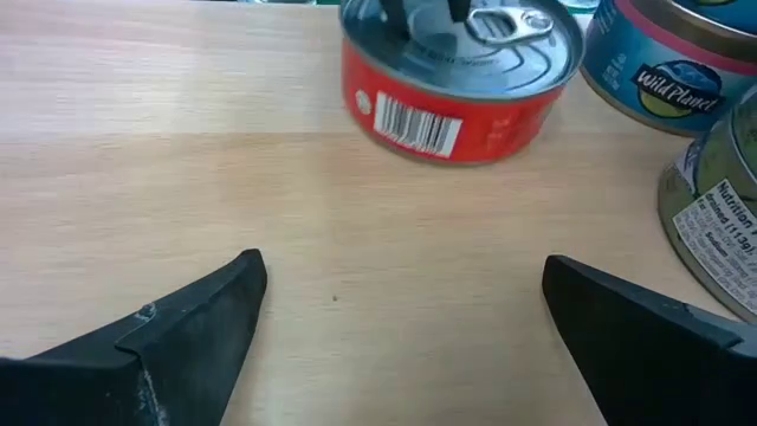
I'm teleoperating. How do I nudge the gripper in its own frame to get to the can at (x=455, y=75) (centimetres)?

1.3 right, 5.4 up, 2.9 forward

